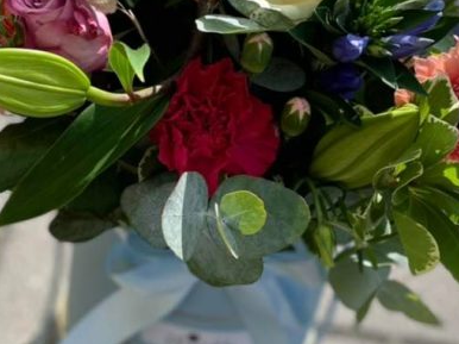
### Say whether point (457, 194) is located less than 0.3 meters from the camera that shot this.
No

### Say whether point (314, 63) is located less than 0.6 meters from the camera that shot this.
No

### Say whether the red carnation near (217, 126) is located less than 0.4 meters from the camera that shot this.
No

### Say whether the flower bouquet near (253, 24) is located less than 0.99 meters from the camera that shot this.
Yes

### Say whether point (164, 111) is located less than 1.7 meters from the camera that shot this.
Yes

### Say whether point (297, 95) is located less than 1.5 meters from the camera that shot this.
Yes

